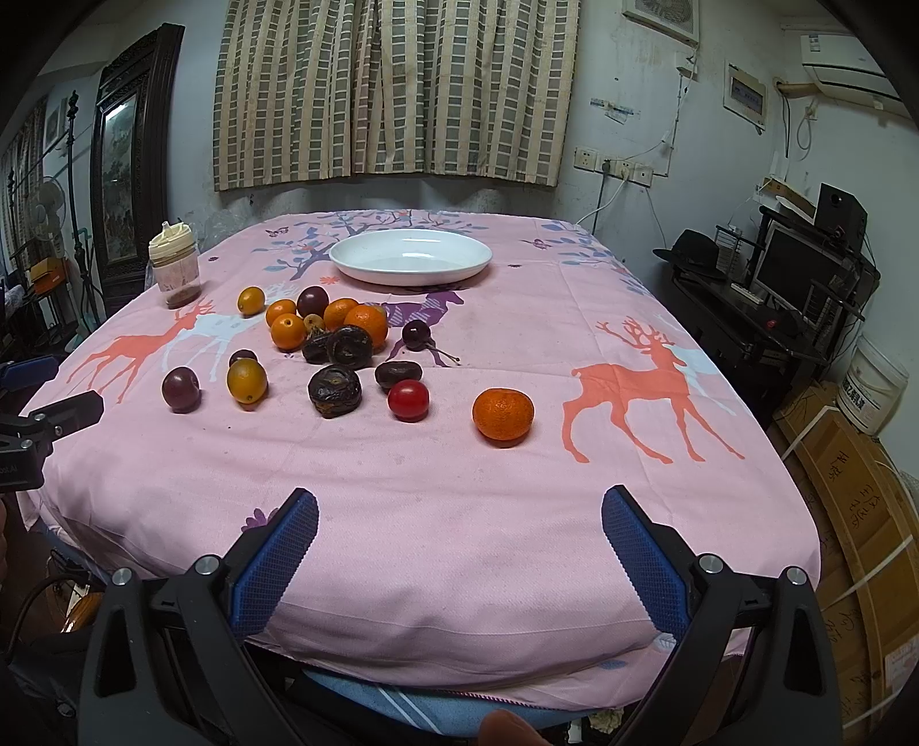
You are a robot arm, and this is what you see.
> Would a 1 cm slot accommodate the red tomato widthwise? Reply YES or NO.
NO.
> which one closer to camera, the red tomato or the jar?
red tomato
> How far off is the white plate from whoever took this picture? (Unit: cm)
56.6
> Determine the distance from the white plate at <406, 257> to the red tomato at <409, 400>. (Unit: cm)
39.0
